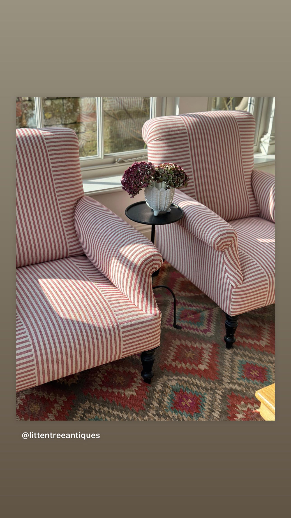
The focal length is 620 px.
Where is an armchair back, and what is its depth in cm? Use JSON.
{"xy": [46, 195], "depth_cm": 263.6}
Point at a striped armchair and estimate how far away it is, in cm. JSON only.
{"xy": [76, 271], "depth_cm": 253.7}
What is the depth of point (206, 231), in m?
2.529
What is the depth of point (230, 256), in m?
2.532
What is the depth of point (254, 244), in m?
2.742
